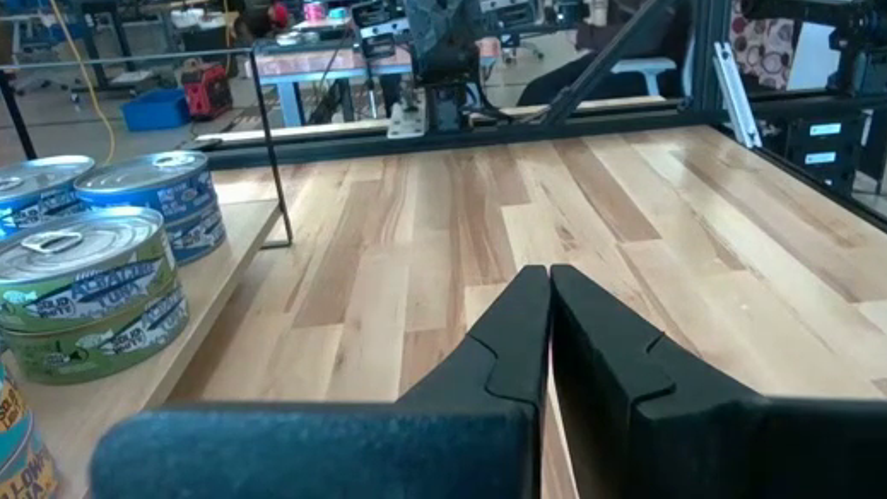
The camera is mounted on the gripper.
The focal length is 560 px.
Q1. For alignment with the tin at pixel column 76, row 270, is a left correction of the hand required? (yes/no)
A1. yes

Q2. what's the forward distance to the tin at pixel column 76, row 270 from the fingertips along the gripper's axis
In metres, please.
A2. approximately 0.144 metres

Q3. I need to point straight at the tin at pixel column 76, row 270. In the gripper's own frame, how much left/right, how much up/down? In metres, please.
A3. left: 0.221 metres, down: 0.071 metres

